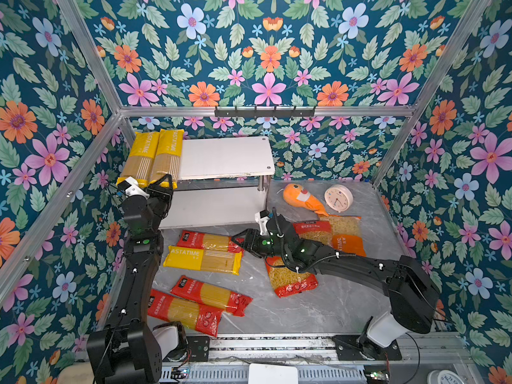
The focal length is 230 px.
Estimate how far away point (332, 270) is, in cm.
56.2
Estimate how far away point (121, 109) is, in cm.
94.4
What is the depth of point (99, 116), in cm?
87.1
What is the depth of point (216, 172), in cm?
78.4
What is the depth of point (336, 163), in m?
1.18
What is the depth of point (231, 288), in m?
0.89
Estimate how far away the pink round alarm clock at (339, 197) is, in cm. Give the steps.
Edges: (329, 187), (349, 207)
Real size ≈ 12.4 cm
Size in the image = √((349 − 329)² + (207 − 187)²) = 28 px
Depth = focal length × real size / size in the image = 230 × 12.4 / 28 = 101.9 cm
